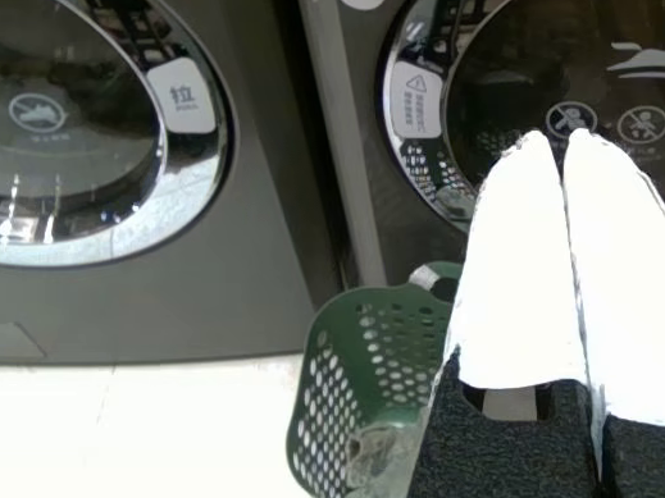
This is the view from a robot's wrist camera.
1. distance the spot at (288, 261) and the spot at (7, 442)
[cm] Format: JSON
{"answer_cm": 54.8}
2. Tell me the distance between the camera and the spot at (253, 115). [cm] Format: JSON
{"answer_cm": 94.6}
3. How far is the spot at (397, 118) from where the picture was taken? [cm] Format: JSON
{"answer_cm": 87.8}
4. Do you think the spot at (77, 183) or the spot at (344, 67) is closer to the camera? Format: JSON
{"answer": "spot at (344, 67)"}
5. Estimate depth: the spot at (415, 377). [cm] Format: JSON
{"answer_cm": 122.5}
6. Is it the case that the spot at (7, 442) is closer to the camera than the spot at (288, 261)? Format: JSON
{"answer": false}
